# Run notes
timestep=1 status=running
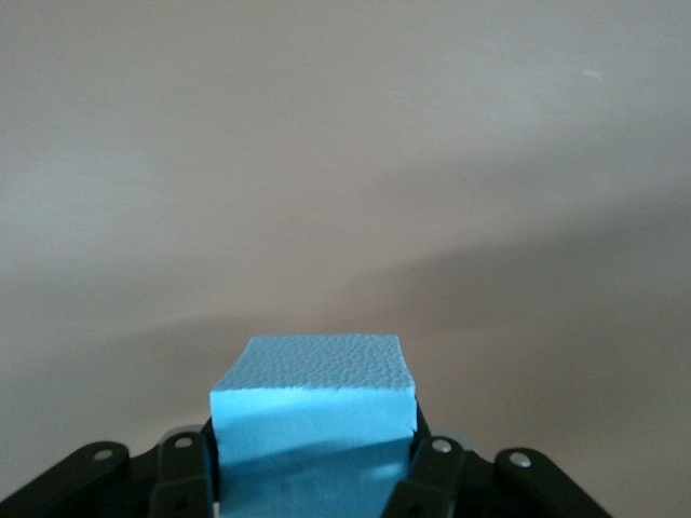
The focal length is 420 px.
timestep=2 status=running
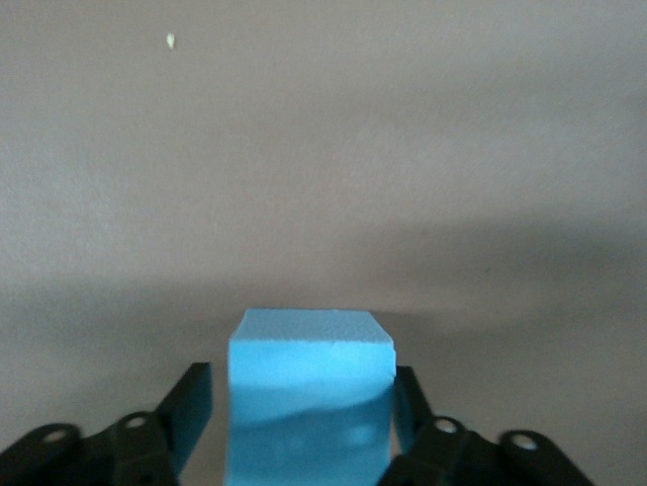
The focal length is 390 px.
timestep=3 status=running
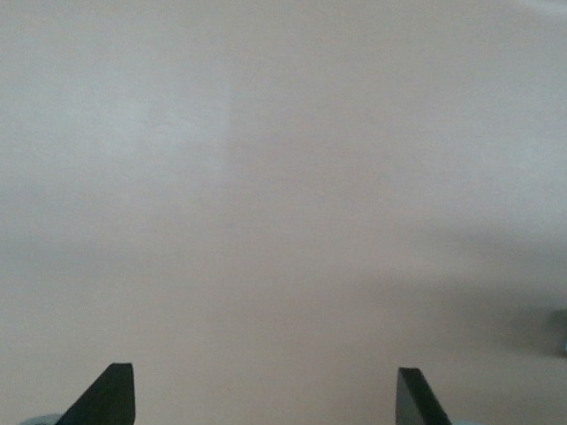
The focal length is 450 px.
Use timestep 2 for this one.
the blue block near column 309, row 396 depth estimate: 137 mm
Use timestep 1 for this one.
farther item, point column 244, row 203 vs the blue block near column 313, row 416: point column 244, row 203
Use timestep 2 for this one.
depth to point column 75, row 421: 176 mm
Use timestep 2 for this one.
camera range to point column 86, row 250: 174 mm
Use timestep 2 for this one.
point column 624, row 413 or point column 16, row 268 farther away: point column 624, row 413
